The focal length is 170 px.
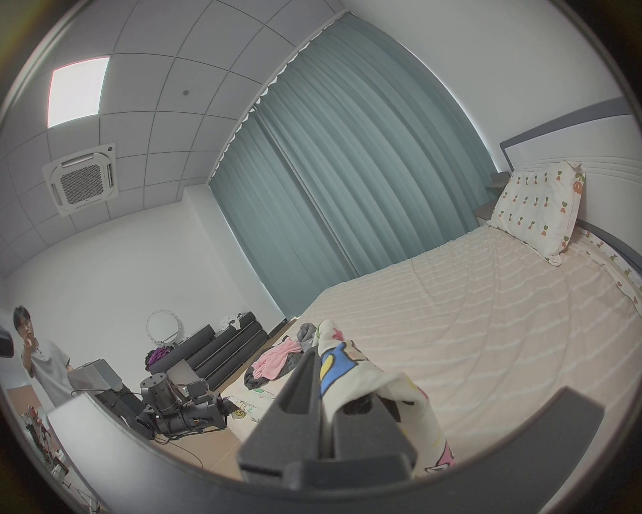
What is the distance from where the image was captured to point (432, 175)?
1.23 meters

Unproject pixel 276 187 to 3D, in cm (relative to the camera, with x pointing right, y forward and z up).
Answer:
(-55.0, 203.0, 86.1)

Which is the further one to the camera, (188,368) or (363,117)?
(188,368)

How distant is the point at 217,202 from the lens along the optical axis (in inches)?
107.91

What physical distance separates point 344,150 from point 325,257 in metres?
1.18

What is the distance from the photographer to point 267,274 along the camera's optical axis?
271.0 cm

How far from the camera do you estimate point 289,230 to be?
85.93 inches

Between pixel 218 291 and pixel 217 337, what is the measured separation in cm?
80.1

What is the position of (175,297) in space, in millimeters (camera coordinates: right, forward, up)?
(-2138, 2054, -598)

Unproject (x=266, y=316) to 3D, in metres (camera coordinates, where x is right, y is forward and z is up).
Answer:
(-0.891, 2.688, -0.966)

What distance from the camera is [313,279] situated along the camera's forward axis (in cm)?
229.3

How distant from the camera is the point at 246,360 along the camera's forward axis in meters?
2.16

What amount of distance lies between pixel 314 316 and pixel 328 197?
1187mm

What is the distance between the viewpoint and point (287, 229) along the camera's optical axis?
86.21 inches

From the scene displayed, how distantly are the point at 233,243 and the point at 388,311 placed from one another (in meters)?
2.67

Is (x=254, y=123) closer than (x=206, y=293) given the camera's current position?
Yes

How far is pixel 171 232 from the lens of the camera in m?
2.31

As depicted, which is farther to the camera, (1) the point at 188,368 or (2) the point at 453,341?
(1) the point at 188,368

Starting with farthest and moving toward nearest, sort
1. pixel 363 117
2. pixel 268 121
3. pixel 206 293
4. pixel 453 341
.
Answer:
pixel 206 293
pixel 268 121
pixel 363 117
pixel 453 341

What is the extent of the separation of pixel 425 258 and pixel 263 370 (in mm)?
1238

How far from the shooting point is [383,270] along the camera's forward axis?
1.40 m

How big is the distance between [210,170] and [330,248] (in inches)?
97.81

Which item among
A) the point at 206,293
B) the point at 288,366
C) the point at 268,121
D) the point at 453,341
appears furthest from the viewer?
the point at 206,293
